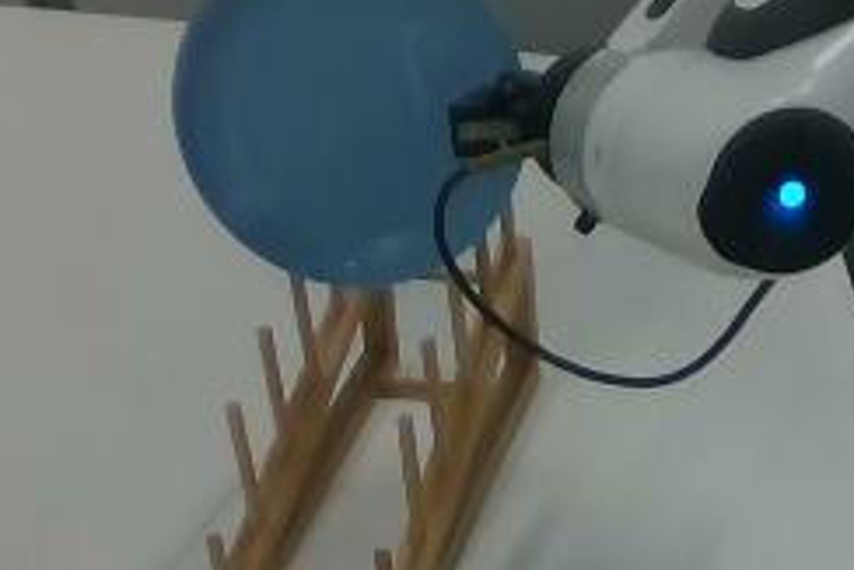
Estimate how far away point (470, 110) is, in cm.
108.2
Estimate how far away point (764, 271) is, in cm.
87.6
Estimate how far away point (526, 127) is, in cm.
105.0
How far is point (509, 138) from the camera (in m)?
1.077
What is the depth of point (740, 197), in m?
0.856
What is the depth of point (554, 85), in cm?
102.6
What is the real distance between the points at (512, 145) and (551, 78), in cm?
4.9
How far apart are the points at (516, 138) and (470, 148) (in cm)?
3.0
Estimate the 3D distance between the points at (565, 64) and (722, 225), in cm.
20.7
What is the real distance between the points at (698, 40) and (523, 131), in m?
0.117
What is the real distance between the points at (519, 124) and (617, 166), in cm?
15.0
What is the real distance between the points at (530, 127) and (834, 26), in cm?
20.5
